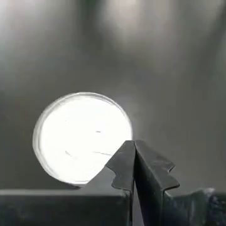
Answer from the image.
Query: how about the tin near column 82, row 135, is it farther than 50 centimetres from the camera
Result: No
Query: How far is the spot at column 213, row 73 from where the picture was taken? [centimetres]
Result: Roughly 24.1 centimetres from the viewpoint.
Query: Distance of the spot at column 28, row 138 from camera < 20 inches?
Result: Yes
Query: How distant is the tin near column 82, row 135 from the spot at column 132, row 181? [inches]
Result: About 5.7 inches, straight-line.
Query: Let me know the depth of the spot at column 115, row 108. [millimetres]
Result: Around 221 millimetres.
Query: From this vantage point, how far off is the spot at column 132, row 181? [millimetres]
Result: Around 64 millimetres.
